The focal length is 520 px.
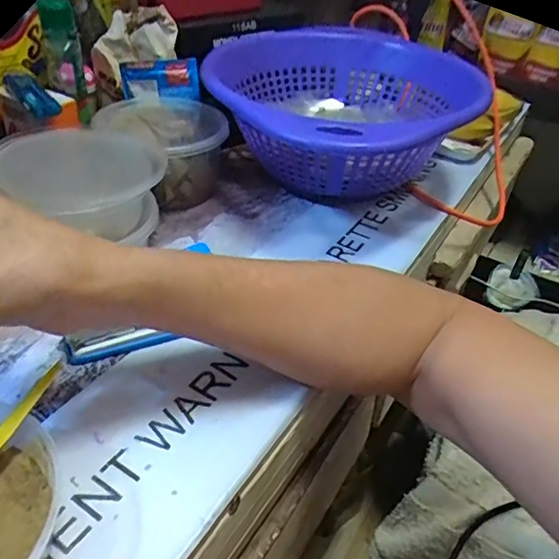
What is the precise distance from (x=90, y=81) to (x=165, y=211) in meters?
0.190

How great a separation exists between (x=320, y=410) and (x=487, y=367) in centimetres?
11.6

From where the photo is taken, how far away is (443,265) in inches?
20.09

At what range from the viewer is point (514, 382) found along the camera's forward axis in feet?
0.891

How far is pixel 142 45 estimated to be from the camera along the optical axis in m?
0.507

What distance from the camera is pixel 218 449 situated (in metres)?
0.286

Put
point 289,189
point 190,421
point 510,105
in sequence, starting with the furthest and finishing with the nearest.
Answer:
point 510,105, point 289,189, point 190,421

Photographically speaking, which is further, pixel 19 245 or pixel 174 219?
pixel 174 219

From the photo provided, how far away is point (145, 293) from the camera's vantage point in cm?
24.0

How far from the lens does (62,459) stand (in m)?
0.272

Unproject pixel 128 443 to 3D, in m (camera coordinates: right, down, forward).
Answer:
(-0.082, 0.089, 0.282)

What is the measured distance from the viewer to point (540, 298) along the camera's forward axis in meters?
0.857

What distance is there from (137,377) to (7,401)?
7.2 cm

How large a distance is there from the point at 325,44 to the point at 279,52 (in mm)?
54

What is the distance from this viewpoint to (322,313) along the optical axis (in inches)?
11.27

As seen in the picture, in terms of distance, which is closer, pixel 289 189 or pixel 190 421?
pixel 190 421

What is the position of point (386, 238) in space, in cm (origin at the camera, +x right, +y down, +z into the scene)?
(9.5, -3.6, 46.0)

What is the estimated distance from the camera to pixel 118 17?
0.497 meters

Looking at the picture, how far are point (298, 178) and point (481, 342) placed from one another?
0.755ft

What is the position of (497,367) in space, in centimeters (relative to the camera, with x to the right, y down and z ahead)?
(11.9, 4.8, 28.3)

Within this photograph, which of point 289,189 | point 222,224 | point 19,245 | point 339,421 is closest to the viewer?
point 19,245

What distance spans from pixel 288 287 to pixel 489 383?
118mm

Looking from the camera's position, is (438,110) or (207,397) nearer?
(207,397)
